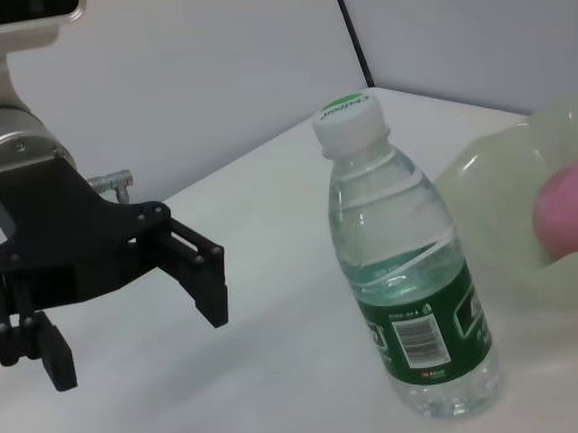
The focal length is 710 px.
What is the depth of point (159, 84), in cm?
84.8
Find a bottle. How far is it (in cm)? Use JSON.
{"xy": [400, 256], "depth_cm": 34.0}
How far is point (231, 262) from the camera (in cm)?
65.5
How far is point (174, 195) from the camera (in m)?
0.868
